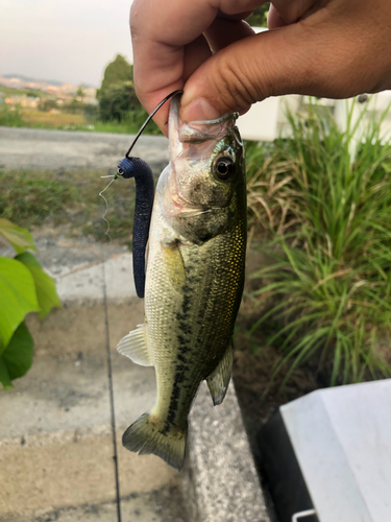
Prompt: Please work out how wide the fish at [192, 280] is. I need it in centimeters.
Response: 5.0 cm

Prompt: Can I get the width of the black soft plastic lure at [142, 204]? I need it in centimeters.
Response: 0.8 cm

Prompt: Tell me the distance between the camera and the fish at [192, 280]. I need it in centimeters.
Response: 26.1 cm

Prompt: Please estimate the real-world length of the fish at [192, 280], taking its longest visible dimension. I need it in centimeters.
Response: 18.3 cm

